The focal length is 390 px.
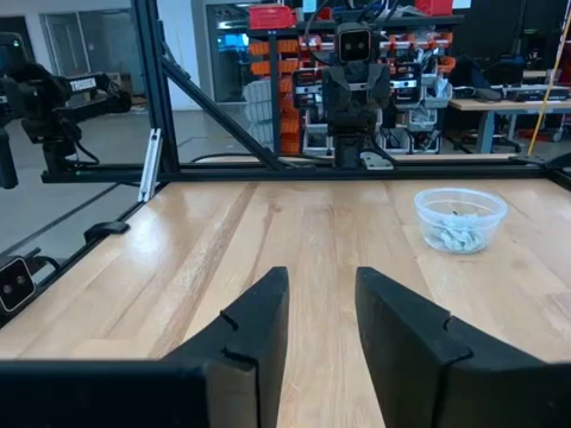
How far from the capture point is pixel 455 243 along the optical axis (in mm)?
462

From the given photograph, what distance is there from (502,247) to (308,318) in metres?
0.28

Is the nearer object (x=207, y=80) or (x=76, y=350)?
(x=76, y=350)

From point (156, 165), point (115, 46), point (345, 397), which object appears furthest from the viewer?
point (115, 46)

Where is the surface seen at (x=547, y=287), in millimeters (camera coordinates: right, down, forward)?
(273, 76, 398)

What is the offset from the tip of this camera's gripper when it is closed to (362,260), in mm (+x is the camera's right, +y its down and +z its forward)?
(82, 37, 352)

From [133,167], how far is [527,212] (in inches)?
28.83

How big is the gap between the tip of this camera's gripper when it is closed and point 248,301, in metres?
0.03

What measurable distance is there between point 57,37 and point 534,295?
603.0 centimetres

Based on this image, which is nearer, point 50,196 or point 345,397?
point 345,397

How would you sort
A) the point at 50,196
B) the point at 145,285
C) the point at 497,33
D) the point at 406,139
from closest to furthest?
the point at 145,285 < the point at 406,139 < the point at 50,196 < the point at 497,33

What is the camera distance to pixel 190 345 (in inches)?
2.47

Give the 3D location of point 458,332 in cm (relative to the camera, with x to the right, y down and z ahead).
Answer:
(3.0, 2.1, 6.7)

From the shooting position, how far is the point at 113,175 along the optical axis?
79.2cm

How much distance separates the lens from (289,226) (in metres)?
0.56

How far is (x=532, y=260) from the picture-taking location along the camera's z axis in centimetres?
44.5

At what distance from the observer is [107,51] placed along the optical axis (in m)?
4.99

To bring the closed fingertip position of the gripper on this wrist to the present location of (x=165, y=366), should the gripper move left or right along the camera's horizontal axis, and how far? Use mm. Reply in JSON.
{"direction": "left", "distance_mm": 21}

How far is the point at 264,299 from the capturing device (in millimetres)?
83

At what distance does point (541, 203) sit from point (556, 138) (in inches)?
151.66

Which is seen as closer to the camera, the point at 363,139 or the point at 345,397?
the point at 345,397

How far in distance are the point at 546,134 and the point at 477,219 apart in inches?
160.21

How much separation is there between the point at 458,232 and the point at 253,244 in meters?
0.26

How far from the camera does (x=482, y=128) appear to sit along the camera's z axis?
2.44 metres

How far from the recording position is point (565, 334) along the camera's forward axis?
1.089 feet

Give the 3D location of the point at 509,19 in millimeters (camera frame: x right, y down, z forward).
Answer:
(2097, -1820, 3577)

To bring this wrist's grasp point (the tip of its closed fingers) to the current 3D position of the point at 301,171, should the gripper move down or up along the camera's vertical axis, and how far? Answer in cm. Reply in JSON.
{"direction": "up", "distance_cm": 10.2}
